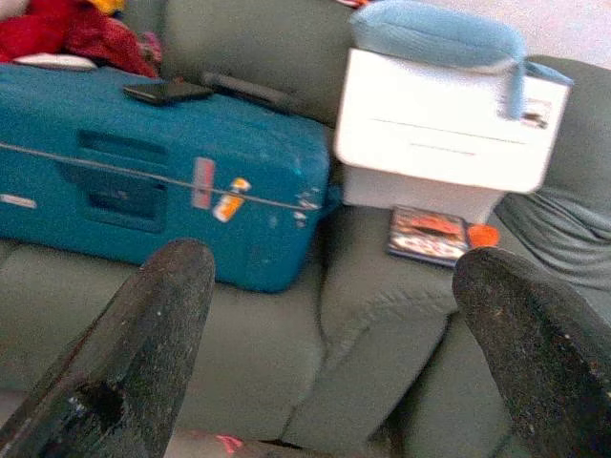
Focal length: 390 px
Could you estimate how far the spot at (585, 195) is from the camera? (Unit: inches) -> Roughly 40.1 inches.
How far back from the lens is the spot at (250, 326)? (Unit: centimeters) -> Its depth is about 63.4 centimeters.
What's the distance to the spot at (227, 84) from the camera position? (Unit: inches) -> Around 31.2 inches.
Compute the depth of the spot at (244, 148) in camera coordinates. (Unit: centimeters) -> The spot at (244, 148) sits about 56.0 centimeters away.
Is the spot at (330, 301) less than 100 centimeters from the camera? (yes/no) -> yes
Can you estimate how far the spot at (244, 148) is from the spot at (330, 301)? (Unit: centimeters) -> Somewhere around 27.8 centimeters.
